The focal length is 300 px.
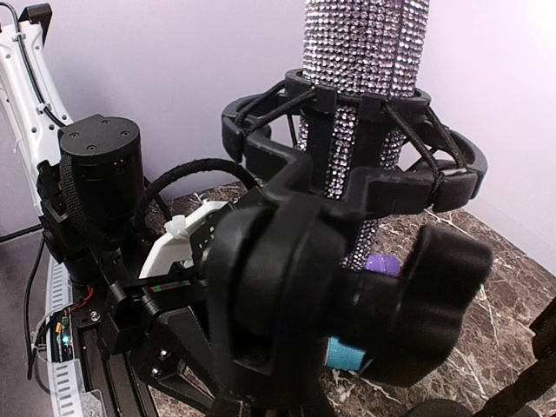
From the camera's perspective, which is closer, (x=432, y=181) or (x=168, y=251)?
(x=432, y=181)

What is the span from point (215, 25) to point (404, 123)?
1.845ft

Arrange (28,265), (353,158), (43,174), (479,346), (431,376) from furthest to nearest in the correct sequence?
(28,265), (479,346), (431,376), (43,174), (353,158)

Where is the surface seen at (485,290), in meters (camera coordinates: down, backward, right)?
(0.138, -0.401, 0.364)

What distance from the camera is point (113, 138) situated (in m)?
0.169

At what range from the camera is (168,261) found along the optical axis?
0.555ft

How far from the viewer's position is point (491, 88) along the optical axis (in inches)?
18.84

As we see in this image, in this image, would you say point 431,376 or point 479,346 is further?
point 479,346

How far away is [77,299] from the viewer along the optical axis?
36.6 cm

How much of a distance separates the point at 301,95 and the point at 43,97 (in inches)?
10.70

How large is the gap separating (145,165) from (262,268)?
610 mm

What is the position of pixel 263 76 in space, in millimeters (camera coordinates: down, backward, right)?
(-296, -623, -14)

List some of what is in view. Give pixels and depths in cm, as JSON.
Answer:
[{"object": "microphone", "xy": [365, 52], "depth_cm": 8.0}]

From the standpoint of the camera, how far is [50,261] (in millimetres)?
428

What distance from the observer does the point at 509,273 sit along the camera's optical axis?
1.401 feet

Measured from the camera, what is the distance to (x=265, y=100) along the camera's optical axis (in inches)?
4.42

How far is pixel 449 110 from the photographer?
59.2 cm

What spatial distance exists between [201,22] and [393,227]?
0.547 m
